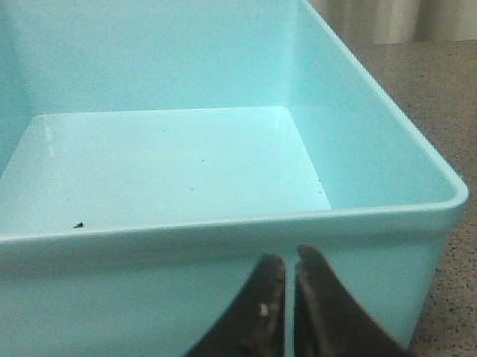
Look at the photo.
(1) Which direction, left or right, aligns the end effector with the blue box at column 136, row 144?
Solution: Left.
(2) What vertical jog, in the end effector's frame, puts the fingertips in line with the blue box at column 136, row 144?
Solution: Down: 64 mm.
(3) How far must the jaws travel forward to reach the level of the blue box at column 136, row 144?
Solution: Around 309 mm.
